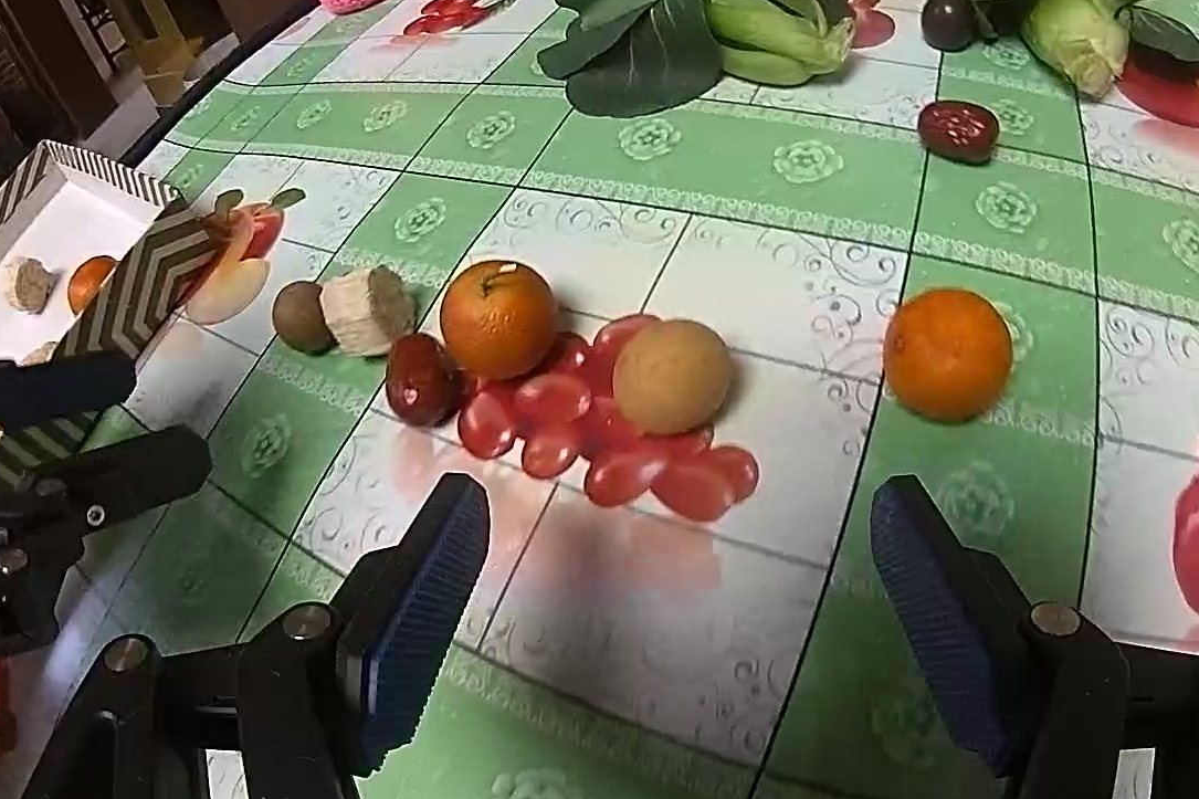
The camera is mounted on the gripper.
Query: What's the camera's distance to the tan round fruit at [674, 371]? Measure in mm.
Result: 149 mm
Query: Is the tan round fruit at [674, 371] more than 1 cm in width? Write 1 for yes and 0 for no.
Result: 1
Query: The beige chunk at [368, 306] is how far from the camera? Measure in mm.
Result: 179 mm
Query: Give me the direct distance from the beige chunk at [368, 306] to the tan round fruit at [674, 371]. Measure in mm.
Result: 94 mm
